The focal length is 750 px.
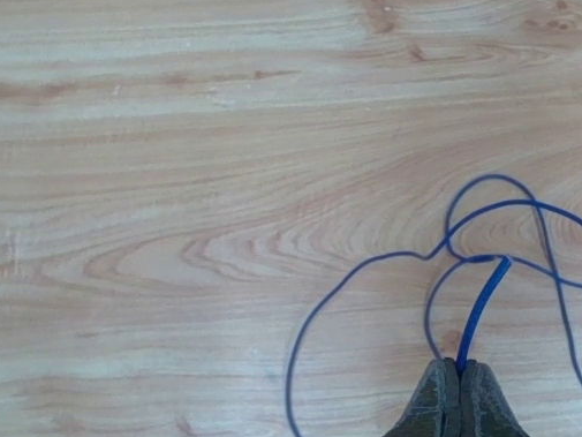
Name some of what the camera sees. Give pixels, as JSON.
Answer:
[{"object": "blue cable", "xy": [475, 315]}]

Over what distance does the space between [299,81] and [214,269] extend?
98 millimetres

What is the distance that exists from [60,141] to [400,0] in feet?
0.566

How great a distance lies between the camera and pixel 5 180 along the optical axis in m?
0.378

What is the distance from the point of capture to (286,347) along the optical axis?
13.95 inches

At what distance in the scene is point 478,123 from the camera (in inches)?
14.25

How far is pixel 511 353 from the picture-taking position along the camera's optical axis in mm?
344

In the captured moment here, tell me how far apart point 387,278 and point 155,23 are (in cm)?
16.2

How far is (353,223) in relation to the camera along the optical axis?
360 millimetres

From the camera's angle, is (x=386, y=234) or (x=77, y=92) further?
(x=77, y=92)

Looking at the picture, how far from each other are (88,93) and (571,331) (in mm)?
253

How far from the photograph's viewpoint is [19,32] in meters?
0.388

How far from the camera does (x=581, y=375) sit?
13.33 inches

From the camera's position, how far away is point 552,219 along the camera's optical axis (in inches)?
13.83

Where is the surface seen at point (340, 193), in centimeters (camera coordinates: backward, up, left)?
(-36.3, 1.2, -2.5)

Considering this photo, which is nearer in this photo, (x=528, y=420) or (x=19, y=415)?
(x=528, y=420)

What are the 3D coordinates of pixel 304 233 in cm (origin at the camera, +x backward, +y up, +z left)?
(-36.2, -0.7, -0.8)
